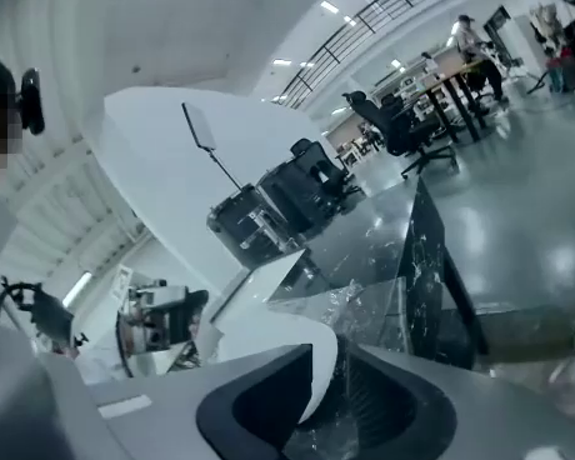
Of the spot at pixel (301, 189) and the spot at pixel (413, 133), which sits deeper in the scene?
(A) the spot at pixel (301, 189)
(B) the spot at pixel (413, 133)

(A)

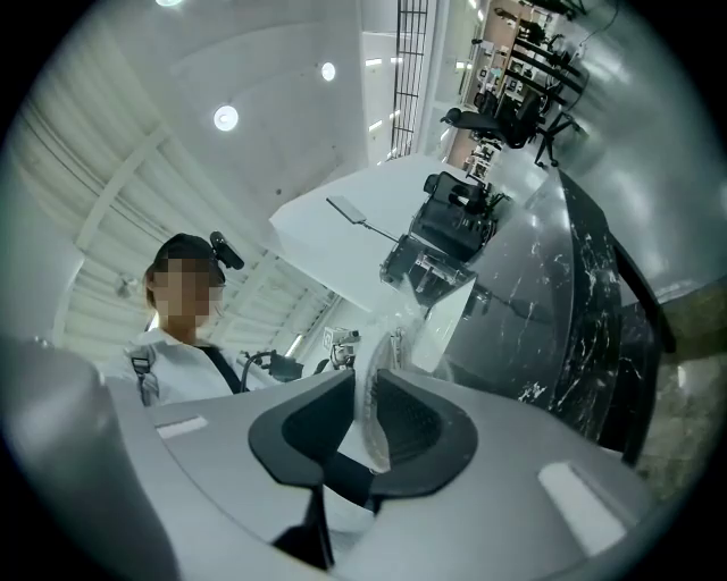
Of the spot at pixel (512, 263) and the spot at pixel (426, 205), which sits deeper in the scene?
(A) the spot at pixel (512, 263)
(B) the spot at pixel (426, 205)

(B)

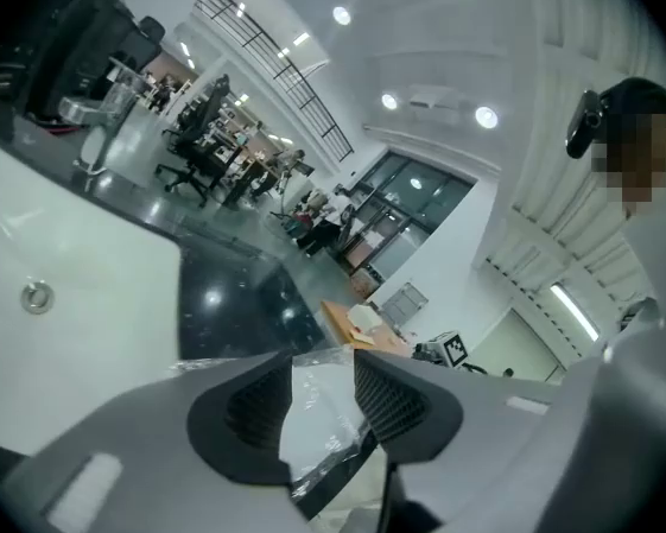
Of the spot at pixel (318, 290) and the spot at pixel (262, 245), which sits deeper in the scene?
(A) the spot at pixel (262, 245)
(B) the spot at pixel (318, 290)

(B)

